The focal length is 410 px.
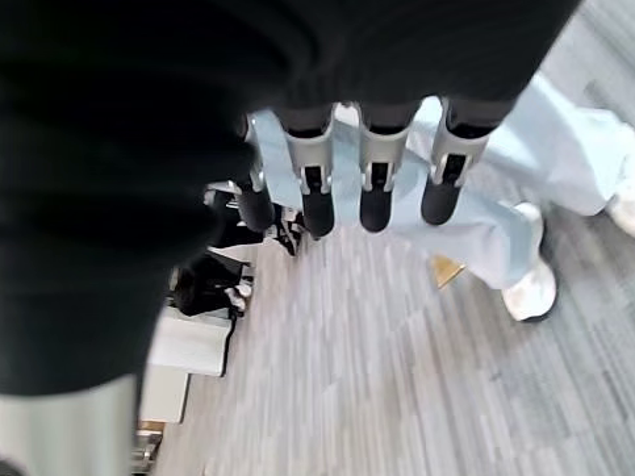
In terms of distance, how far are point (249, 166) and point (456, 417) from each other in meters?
0.924

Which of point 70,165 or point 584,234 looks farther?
point 584,234

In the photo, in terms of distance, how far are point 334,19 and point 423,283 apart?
1119 mm

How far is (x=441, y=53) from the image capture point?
0.080 m

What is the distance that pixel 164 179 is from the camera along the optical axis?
0.069 metres

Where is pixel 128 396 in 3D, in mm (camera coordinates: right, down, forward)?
(-53, 45, 113)

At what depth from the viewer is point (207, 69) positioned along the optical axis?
65 millimetres

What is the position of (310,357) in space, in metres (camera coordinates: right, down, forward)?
(-0.027, 0.495, 1.677)

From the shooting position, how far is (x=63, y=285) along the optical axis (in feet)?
0.224

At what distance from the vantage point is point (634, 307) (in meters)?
0.615

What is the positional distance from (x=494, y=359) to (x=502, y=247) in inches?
10.00

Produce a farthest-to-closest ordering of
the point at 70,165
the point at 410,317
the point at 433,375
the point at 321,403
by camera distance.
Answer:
the point at 321,403 > the point at 410,317 > the point at 433,375 > the point at 70,165

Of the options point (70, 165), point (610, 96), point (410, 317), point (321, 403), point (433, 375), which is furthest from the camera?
point (321, 403)

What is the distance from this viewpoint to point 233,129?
0.074 meters

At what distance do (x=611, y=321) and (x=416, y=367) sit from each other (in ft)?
1.634

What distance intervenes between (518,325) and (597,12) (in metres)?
0.652

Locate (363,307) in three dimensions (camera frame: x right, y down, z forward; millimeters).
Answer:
(160, 239, 1414)

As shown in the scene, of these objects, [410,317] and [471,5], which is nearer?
[471,5]

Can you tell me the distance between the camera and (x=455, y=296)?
0.990 meters

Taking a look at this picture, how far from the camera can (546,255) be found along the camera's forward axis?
2.573 feet

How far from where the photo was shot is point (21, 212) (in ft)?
0.206

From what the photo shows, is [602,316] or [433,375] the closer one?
[602,316]

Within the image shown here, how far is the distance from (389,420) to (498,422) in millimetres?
378
